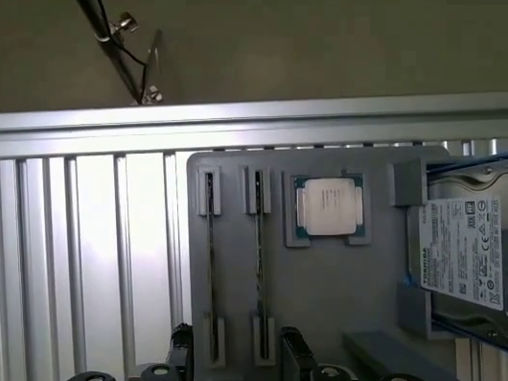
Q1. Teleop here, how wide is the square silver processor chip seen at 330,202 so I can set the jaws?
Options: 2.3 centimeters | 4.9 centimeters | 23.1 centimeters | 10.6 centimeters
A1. 4.9 centimeters

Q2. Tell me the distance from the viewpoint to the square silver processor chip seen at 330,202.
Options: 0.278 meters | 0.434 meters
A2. 0.278 meters

